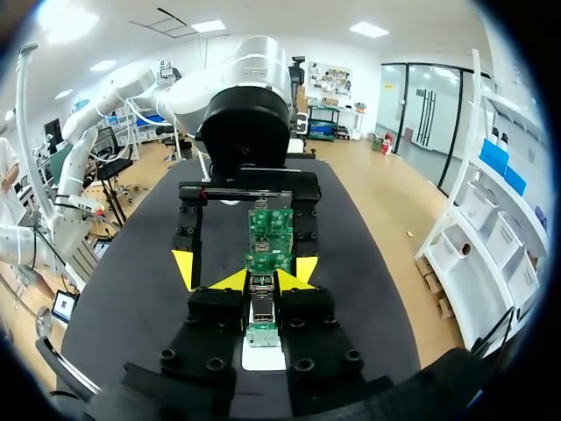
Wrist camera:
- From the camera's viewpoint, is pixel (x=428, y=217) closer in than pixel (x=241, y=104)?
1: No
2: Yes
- 1
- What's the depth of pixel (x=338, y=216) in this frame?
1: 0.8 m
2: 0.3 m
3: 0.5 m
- 3
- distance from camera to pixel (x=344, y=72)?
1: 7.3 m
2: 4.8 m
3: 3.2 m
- 3
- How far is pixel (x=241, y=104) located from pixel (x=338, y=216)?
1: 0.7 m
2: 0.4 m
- 2
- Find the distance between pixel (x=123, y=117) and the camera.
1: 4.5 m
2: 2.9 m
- 2
